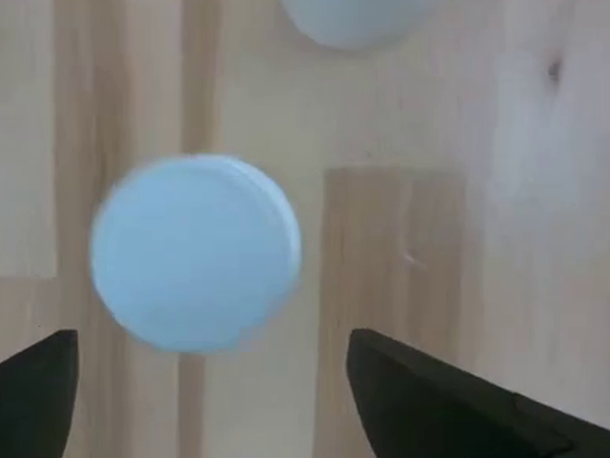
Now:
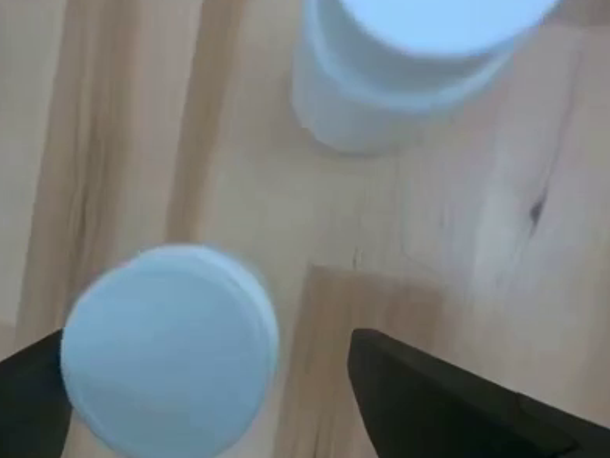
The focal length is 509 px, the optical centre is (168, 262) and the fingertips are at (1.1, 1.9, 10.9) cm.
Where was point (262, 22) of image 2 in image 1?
out of view
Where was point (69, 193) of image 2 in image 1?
[85, 144]
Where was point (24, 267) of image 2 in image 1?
[55, 221]
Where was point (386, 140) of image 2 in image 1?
[387, 30]
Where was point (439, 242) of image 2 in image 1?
[455, 124]
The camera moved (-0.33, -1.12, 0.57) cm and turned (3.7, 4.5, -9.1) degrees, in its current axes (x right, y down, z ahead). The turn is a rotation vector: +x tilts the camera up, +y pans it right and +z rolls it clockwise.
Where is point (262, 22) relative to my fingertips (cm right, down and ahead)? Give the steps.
Match in image 1: out of view, so can't triangulate
Depth ≈ 14.7 cm
Right of the camera = (x - centre x) * depth / focal length = (262 - 168) * 14.7 / 509 = 2.7 cm
Down from the camera = (y - centre y) * depth / focal length = (22 - 262) * 14.7 / 509 = -6.9 cm
From the fingertips = (right, down, depth) - fingertips = (2.7, -6.9, 14.7) - (1.1, 1.9, 10.9) = (1.6, -8.8, 3.8) cm
Between the fingers? no
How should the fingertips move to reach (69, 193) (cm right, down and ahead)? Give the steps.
Match in image 1: (85, 144)
Lens distortion: small
Corrected for the turn = (85, 144) rotated by (-3.7, -4.5, 9.1) degrees = (62, 162)
Shift in y = 162 - 193 = -31 px
Pixels from centre = 162 - 262 = -100 px
Depth = (focal length * move down - pixels from centre * move ahead) / shift = (509 * (-1.12) - (-100) * 0.57) / (-31) = (-570.08 - (-57)) / (-31) = -513.08 / (-31) = 16.6 cm
Right of the camera = (x - centre x) * depth / focal length = (69 - 168) * 16.6 / 509 = -3.2 cm
Down from the camera = (y - centre y) * depth / focal length = (193 - 262) * 16.6 / 509 = -2.3 cm
From the fingertips = (right, down, depth) - fingertips = (-3.2, -2.3, 16.6) - (1.1, 1.9, 10.9) = (-4.3, -4.2, 5.7) cm
Between the fingers? no
